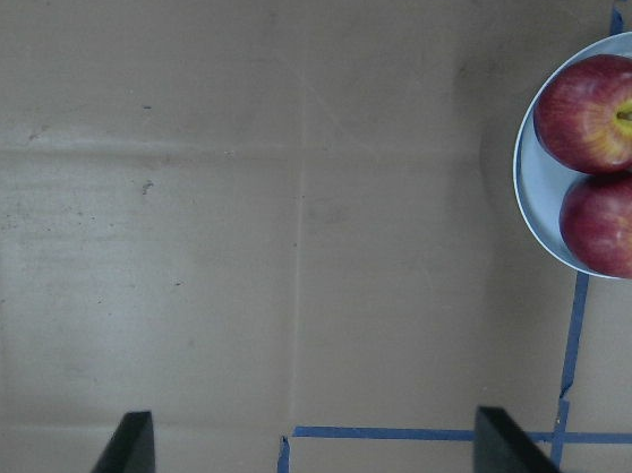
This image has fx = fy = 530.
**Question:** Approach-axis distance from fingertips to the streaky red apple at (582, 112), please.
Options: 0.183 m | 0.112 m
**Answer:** 0.183 m

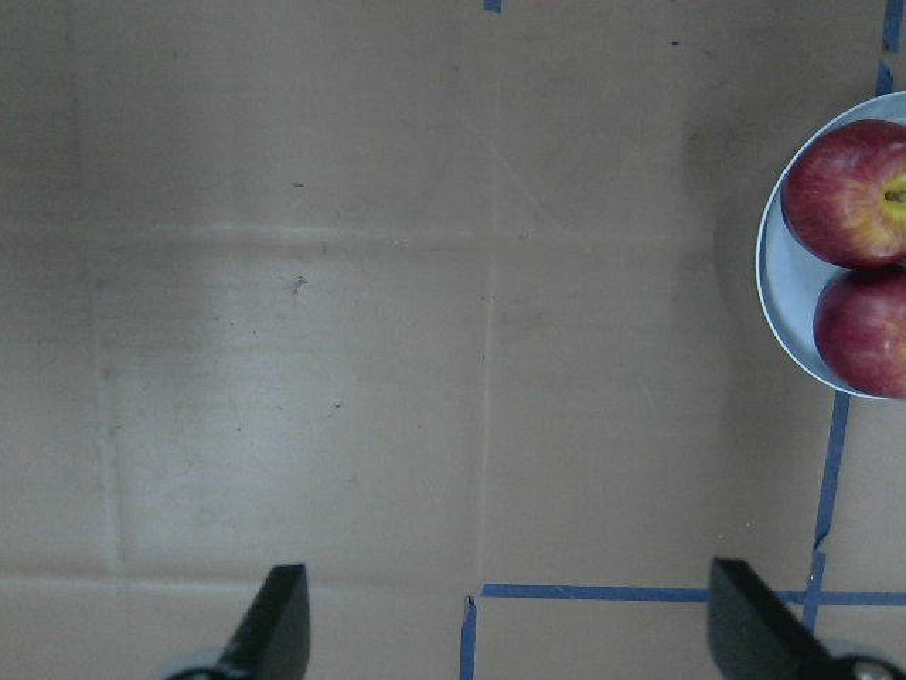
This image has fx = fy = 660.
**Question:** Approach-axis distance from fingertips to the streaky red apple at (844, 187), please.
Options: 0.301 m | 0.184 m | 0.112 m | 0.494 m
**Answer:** 0.184 m

